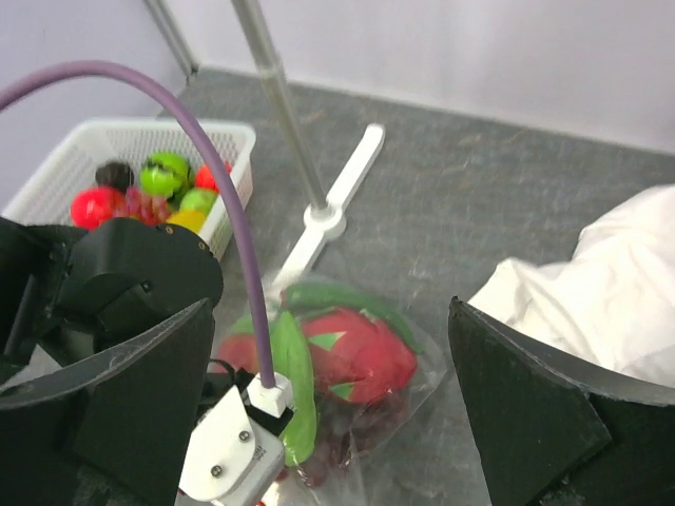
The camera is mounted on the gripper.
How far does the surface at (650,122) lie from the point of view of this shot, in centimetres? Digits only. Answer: 54.2
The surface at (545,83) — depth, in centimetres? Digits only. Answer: 57.2
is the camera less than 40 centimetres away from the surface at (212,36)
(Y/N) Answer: N
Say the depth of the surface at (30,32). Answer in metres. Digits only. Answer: 0.670
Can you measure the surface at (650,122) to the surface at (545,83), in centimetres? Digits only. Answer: 14.2
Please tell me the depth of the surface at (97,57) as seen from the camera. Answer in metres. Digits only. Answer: 0.770
